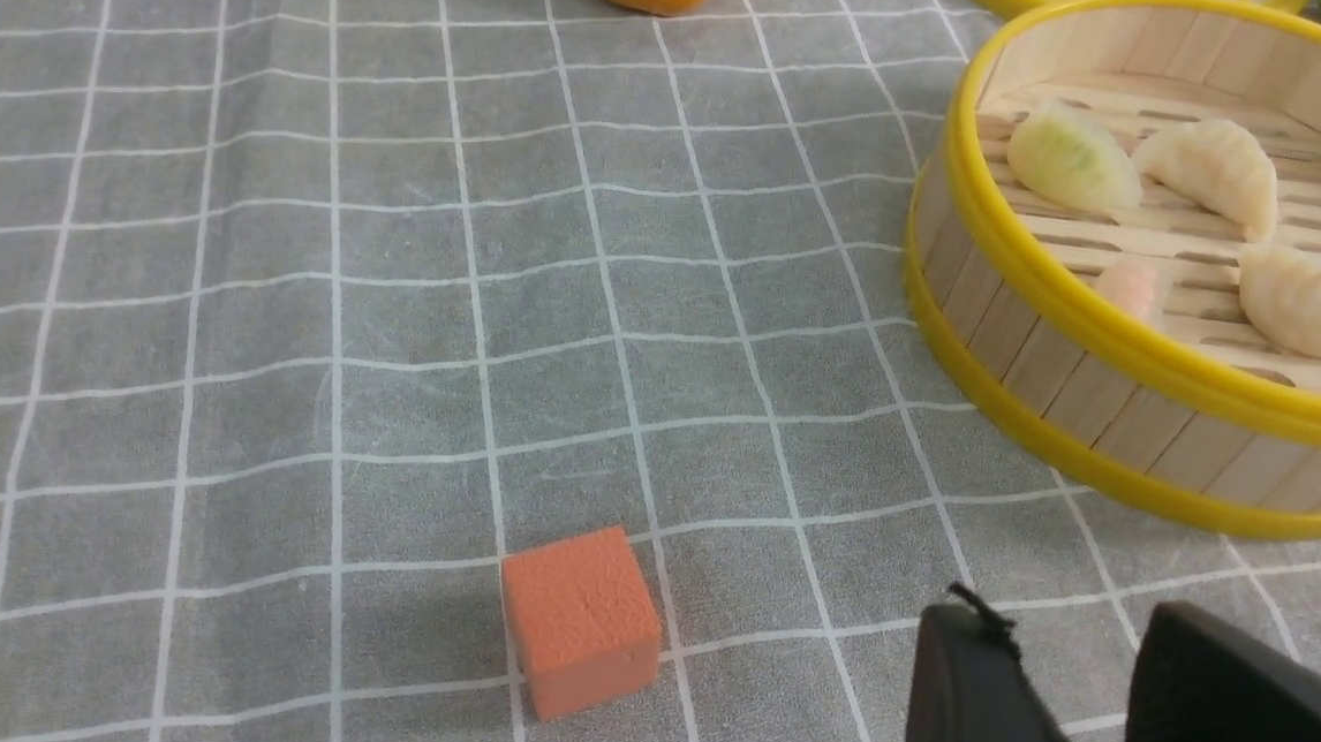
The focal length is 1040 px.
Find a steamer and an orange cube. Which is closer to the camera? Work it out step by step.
Steamer: at (1025, 282), depth ≈ 33.0 cm
Orange cube: at (579, 621), depth ≈ 27.4 cm
Depths: 27.4 < 33.0
Closer: orange cube
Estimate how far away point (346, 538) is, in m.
0.315
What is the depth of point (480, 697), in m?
0.295
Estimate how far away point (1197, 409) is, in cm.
31.1
